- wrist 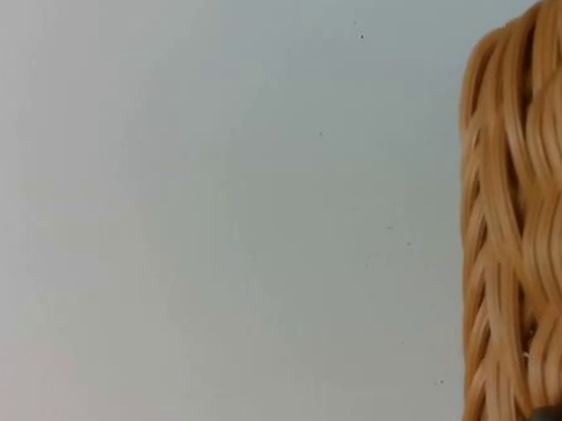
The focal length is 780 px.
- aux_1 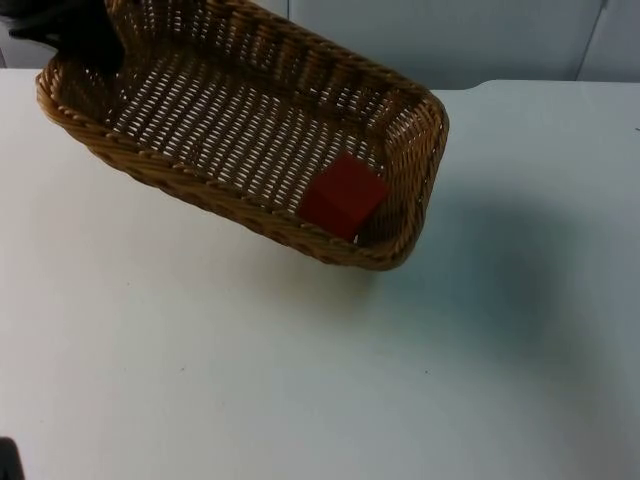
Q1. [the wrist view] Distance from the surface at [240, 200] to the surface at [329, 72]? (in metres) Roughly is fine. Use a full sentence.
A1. The surface at [329, 72] and the surface at [240, 200] sit about 0.07 metres from each other.

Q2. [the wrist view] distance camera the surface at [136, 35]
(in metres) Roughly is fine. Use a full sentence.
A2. The surface at [136, 35] is at a depth of 0.31 metres.

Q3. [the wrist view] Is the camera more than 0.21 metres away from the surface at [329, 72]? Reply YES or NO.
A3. YES.

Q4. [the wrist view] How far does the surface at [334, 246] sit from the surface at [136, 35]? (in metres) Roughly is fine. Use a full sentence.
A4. The surface at [136, 35] and the surface at [334, 246] sit about 0.11 metres from each other.

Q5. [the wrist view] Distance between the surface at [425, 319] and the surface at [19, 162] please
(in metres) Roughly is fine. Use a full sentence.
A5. A straight line from the surface at [425, 319] to the surface at [19, 162] would be 0.16 metres long.

